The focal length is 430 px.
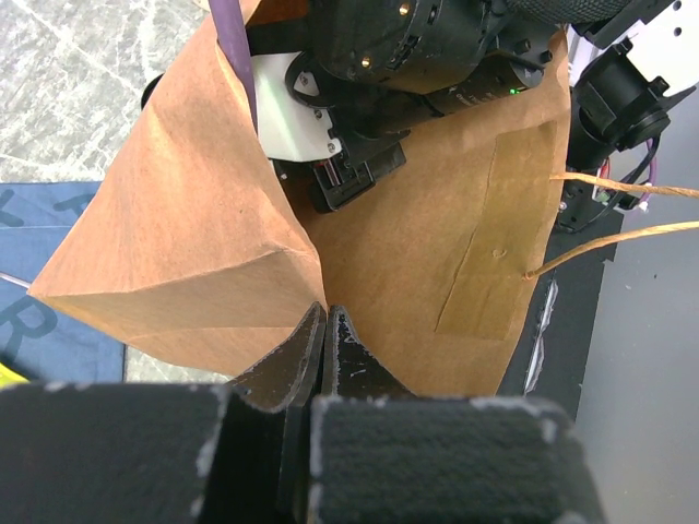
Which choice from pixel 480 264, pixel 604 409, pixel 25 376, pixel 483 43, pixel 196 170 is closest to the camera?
pixel 196 170

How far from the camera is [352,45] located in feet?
0.504

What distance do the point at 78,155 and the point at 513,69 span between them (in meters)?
0.438

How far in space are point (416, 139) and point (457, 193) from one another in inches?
1.92

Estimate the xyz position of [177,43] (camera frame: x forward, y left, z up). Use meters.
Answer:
(0.509, 0.205, 0.267)

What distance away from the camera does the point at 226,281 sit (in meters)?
0.148

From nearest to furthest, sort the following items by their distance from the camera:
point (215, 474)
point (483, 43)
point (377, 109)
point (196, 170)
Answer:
point (215, 474) → point (196, 170) → point (483, 43) → point (377, 109)

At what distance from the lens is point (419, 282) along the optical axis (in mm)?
275

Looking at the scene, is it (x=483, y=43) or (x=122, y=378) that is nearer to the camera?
(x=483, y=43)

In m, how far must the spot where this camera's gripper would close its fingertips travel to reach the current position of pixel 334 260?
0.147

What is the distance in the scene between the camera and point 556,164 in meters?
0.253

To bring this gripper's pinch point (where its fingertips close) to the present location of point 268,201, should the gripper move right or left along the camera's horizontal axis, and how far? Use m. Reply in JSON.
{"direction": "left", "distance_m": 0.019}

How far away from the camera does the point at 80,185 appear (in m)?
0.430

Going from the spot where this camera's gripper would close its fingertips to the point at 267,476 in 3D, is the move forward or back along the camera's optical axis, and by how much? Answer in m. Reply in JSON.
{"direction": "back", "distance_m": 0.095}

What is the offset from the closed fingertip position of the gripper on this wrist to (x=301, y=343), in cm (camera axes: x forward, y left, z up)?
(-4.4, 0.5, -0.2)

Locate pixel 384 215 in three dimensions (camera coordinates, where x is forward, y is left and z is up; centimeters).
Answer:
(29.3, -2.5, 3.4)

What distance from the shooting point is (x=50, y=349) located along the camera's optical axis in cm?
37.3

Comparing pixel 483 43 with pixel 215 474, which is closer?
pixel 215 474

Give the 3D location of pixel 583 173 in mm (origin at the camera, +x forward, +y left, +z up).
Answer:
(486, -270, 105)

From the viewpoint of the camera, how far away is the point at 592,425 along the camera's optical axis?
407mm

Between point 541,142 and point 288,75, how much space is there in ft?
0.511

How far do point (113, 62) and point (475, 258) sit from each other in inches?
18.71

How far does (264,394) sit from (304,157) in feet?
0.560

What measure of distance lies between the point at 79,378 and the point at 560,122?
421 mm

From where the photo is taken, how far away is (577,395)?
0.414 metres

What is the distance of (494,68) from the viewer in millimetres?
195

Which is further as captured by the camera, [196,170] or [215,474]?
[196,170]
